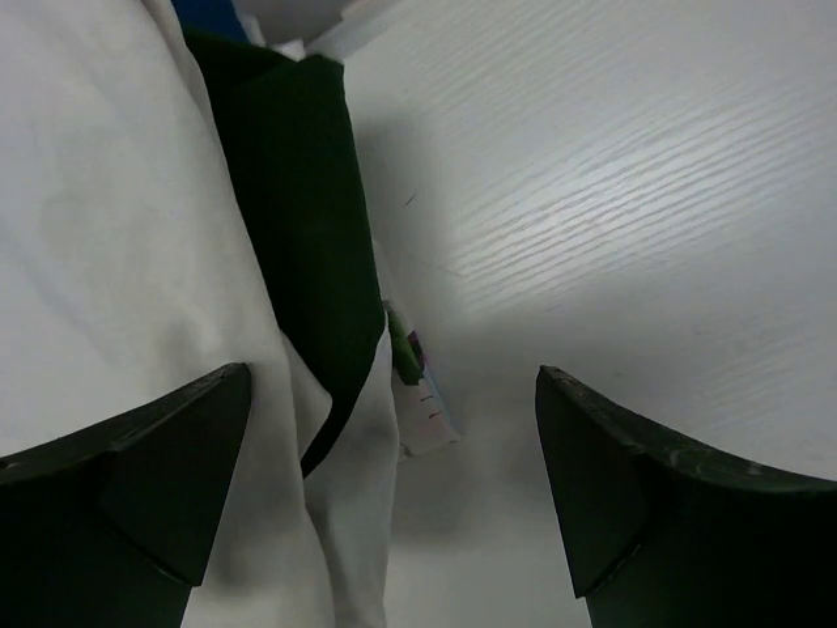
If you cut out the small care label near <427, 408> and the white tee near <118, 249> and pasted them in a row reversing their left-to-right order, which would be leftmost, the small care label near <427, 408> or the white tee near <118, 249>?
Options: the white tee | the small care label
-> the small care label
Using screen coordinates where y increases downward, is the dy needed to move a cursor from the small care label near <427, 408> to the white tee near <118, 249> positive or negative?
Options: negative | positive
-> negative
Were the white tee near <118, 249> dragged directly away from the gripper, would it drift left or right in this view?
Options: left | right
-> left
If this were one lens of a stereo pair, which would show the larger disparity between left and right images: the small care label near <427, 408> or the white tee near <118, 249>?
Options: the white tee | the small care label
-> the white tee
